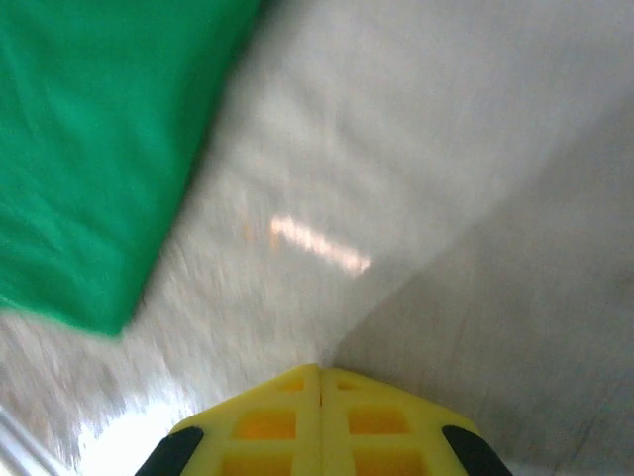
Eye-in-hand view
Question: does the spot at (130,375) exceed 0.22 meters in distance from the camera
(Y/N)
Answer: N.

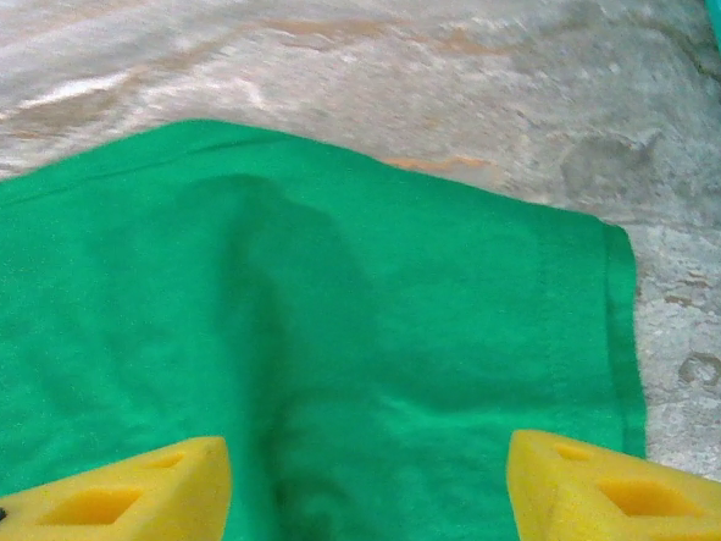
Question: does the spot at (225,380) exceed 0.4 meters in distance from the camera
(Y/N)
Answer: N.

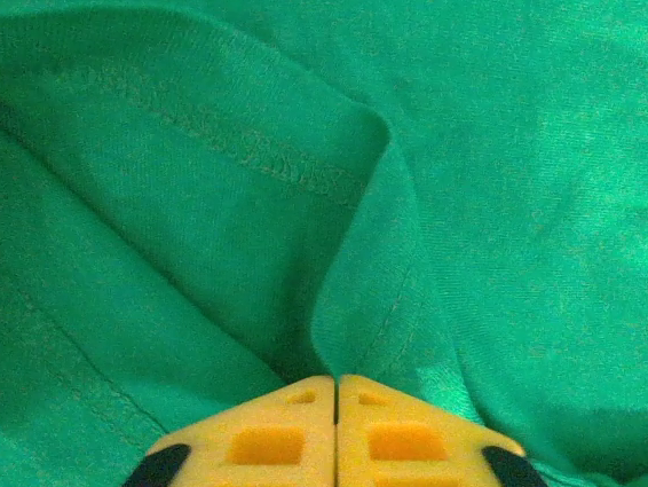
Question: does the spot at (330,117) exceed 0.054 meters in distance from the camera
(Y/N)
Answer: Y.

